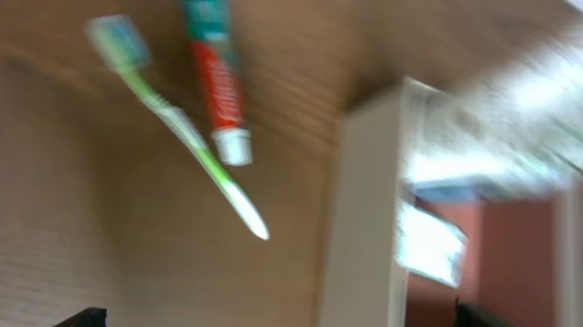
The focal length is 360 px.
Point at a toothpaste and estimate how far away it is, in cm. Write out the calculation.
Location: (228, 132)
Endpoints: (203, 84), (237, 77)
Size in pixels = sqrt((237 - 203)**2 + (84 - 77)**2) = 35 px
Actual size ~ 2.7 cm
Depth = focal length * actual size / size in pixels = 360 * 2.7 / 35 = 27.8 cm
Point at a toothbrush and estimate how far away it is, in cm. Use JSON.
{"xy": [116, 38], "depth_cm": 25.2}
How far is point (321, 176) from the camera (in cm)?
31.3
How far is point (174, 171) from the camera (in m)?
0.262
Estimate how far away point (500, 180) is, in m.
0.252
